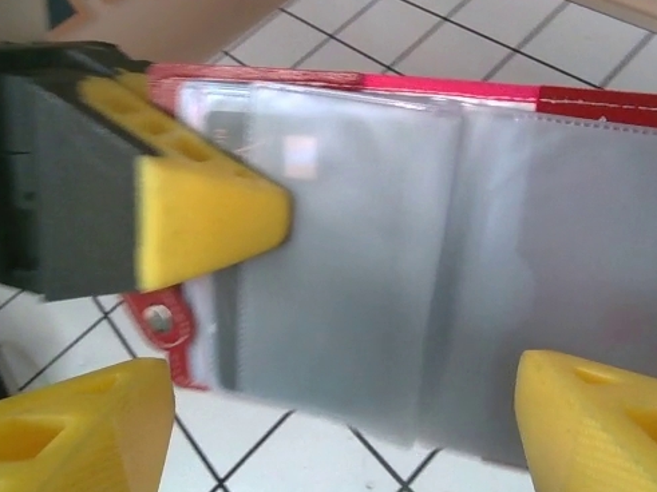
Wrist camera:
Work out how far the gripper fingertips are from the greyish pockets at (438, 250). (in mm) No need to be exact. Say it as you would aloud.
Fifty millimetres
